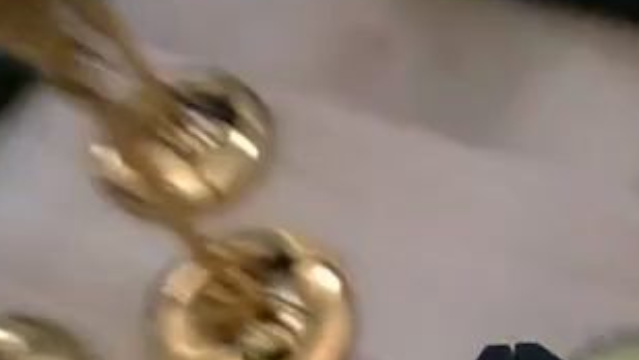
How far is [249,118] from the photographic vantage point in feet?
0.877

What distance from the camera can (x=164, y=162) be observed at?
259 mm

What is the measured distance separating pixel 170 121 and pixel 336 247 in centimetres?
7.8

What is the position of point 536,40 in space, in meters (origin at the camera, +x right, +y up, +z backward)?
(0.157, 0.101, -0.475)

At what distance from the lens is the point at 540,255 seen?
0.220 m

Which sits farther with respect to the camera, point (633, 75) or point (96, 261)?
point (633, 75)

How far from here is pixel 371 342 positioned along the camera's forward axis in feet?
0.711

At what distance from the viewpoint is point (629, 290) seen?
0.206 m

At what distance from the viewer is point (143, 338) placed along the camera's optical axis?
0.765ft

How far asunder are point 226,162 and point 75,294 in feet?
0.227

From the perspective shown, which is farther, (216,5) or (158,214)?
(216,5)

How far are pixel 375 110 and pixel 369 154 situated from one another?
209mm

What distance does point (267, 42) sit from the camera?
517 millimetres

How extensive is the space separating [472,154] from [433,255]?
4.4cm

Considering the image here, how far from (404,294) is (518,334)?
0.133ft

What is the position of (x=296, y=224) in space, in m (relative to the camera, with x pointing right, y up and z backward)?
(-0.007, -0.016, -0.246)

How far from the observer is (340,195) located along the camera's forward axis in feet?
0.820

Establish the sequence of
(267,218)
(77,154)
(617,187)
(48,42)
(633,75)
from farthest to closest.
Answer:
1. (633,75)
2. (617,187)
3. (77,154)
4. (267,218)
5. (48,42)

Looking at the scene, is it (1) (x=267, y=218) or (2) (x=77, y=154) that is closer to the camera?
(1) (x=267, y=218)

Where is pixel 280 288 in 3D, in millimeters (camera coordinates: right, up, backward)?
(-12, -36, -223)

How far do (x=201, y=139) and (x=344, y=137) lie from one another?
0.172ft

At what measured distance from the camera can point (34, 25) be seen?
0.642 ft

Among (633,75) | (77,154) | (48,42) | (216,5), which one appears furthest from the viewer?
(216,5)
